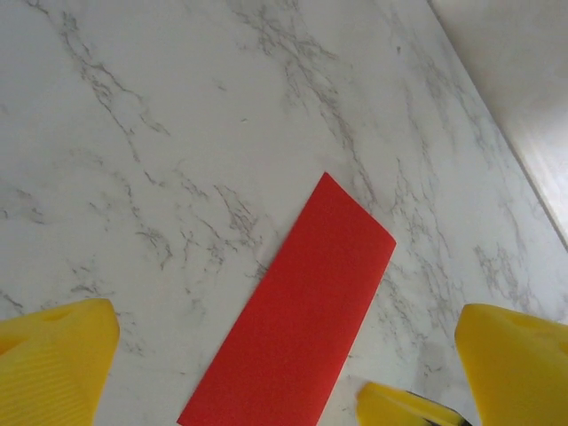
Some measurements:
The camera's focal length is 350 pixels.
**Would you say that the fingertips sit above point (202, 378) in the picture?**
yes

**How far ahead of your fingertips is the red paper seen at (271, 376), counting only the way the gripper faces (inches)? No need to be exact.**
around 3 in

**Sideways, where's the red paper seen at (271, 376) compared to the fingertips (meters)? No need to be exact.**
0.01 m left

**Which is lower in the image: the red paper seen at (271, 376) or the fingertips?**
the red paper seen at (271, 376)

